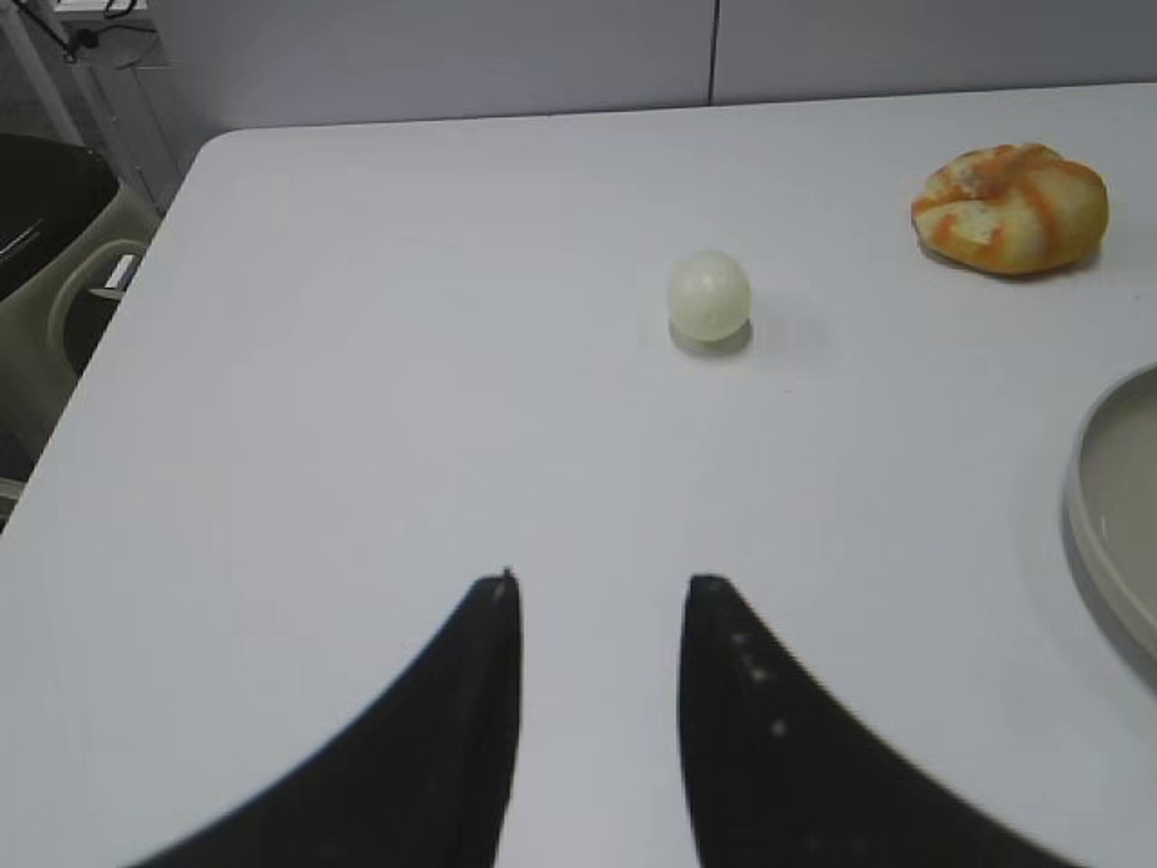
Can you estimate how wide the pale ball near column 709, row 295 actually is?
A) 4.2 cm B) 2.1 cm
=> A
What is the direct line distance between the pale ball near column 709, row 295 and the bread roll near column 1007, row 207?
A) 17.6 cm B) 38.5 cm C) 84.0 cm D) 8.1 cm
=> A
Quick one: depth of the pale ball near column 709, row 295?
A) 70.8 cm B) 44.8 cm C) 28.3 cm D) 112.0 cm
=> B
